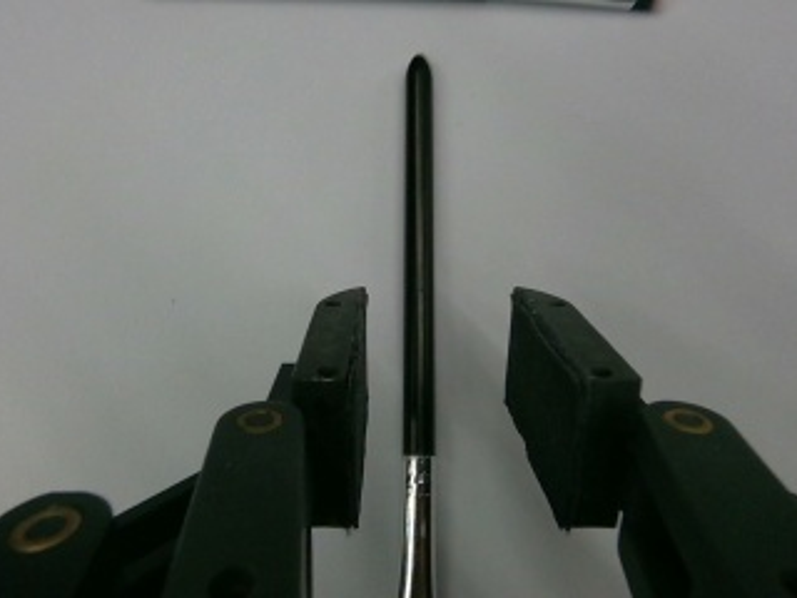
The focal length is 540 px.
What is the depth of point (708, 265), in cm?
13.3
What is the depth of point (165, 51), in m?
0.152
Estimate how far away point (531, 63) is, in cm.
14.7
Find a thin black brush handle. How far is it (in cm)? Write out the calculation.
Pixel: (422, 138)
Opposite edges: (419, 56), (419, 454)
Apparent size = 454 - 56 = 398 px
True size ~ 10.2 cm
Depth = focal length * true size / apparent size = 540 * 10.2 / 398 = 13.8 cm
